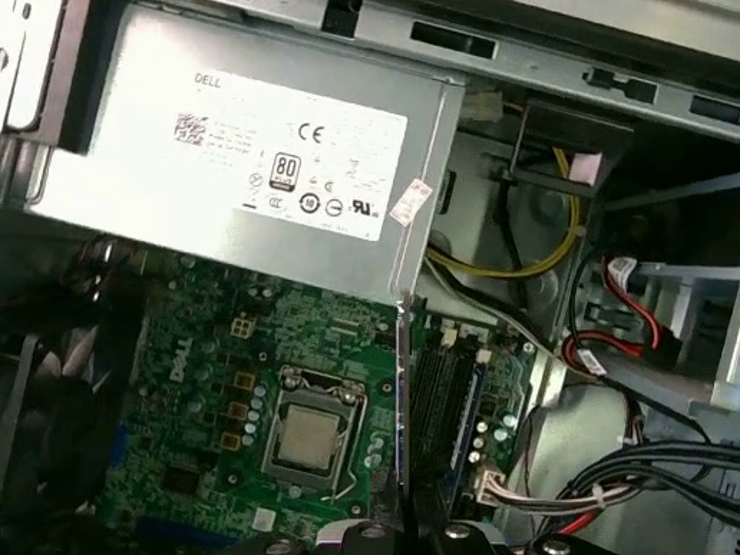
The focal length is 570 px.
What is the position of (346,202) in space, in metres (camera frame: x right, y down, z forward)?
(-0.008, -0.025, 0.188)

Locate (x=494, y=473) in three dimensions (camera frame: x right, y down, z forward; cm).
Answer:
(6.8, 10.8, 31.3)

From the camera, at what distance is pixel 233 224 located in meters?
0.189

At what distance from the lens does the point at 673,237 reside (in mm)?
258

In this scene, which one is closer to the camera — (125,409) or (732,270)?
(732,270)

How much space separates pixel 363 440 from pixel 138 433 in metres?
0.133

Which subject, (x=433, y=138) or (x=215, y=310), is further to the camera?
(x=215, y=310)

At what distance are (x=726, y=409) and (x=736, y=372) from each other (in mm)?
14

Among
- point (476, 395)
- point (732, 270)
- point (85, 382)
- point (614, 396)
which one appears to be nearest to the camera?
point (732, 270)

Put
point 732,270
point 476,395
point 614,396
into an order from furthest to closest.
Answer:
point 614,396, point 476,395, point 732,270

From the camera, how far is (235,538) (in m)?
0.333

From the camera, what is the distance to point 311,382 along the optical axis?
1.085 feet

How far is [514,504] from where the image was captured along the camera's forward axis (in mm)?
298

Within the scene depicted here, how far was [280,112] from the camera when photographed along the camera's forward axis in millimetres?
187

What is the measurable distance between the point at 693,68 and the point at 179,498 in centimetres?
33.1

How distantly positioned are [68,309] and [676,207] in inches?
10.73

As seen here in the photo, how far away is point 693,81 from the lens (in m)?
0.177

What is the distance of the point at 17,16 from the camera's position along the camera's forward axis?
17.3cm

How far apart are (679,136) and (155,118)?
17.9cm

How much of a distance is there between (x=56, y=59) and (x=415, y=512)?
0.554ft

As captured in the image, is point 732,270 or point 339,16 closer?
point 339,16

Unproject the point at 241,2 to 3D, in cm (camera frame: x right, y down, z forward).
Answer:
(-4.0, -8.6, 17.6)

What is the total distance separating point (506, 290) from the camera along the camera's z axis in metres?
0.340
